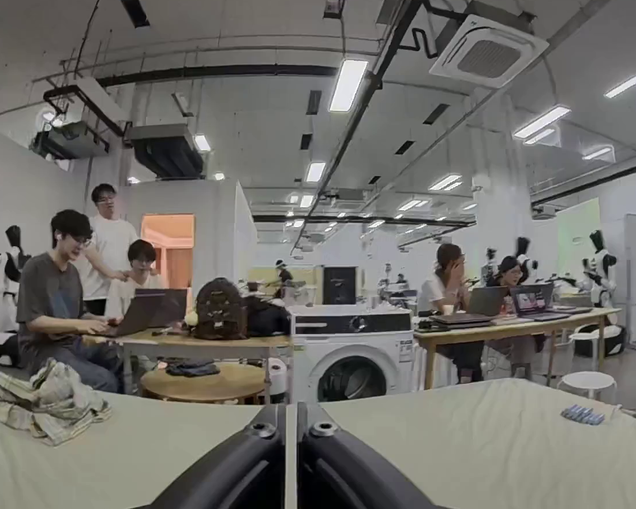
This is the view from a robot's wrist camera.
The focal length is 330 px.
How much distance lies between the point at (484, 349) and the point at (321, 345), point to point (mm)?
roughly 1650 millimetres
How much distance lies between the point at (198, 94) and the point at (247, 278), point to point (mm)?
roughly 4263 millimetres
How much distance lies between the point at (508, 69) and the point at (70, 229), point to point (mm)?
roughly 4262 millimetres
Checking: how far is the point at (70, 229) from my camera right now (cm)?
roughly 137.2 centimetres
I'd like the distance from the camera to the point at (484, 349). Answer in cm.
roughly 237.5 centimetres
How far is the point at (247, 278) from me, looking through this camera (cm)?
roughly 730.4 centimetres
